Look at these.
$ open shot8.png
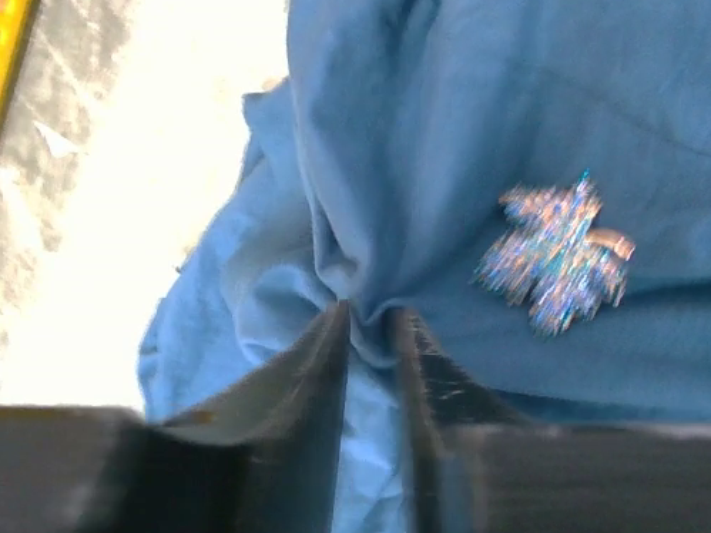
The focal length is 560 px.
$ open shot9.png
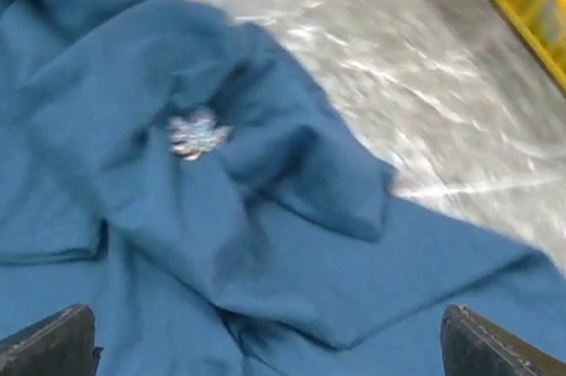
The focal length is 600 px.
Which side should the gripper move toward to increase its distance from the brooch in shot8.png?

Left.

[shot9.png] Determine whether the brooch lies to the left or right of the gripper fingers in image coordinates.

Left.

